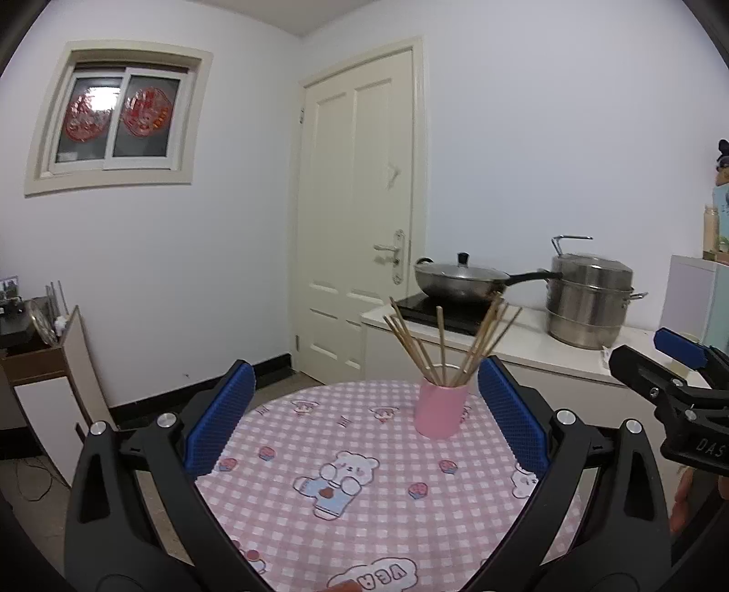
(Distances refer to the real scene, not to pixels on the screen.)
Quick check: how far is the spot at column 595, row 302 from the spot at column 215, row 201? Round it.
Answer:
~177 centimeters
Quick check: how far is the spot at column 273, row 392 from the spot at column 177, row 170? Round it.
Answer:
~146 centimeters
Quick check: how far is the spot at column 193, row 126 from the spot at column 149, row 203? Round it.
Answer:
~50 centimeters
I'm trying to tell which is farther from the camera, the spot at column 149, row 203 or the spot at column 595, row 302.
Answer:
I think the spot at column 149, row 203.
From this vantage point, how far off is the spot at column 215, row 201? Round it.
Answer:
Around 141 centimeters.
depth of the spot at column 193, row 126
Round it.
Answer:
The camera is 119 centimeters from the spot at column 193, row 126.
